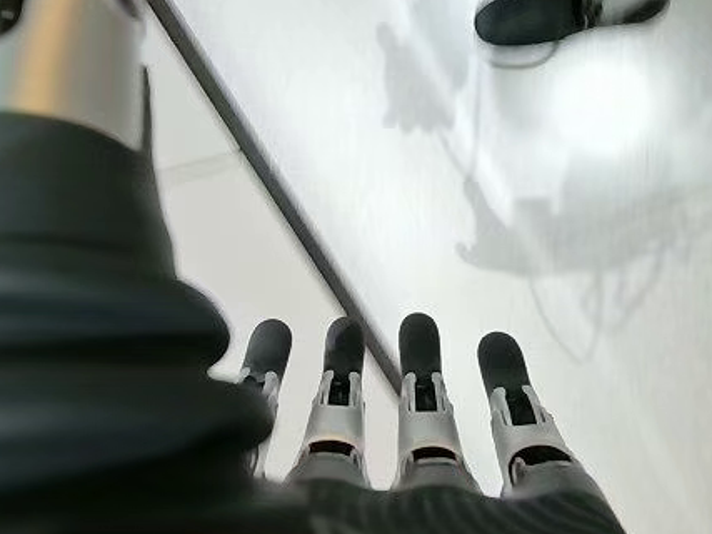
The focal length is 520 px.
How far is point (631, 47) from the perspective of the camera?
0.53 metres

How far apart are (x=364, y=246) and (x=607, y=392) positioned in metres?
0.34

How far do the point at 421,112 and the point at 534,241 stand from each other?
0.20 metres

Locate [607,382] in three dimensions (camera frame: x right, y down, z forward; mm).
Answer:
(304, 138, 648)

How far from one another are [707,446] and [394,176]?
1.594ft

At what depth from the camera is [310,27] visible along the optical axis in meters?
0.60

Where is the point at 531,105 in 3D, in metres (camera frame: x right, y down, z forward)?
(0.193, -0.178, 0.567)

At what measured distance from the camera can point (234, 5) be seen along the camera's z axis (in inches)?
24.24

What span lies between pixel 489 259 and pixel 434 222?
0.08 metres

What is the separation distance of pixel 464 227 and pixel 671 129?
23.6 cm

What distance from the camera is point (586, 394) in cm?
66.0

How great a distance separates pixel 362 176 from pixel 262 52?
192 millimetres

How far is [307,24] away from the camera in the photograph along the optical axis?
1.962 feet

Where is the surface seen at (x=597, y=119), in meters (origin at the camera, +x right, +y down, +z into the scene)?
(0.259, -0.159, 0.555)

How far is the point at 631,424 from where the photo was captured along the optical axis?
25.87 inches

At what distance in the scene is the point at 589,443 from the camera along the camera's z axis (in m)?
0.68

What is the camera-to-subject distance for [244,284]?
0.53 meters

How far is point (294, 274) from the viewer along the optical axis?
605 millimetres
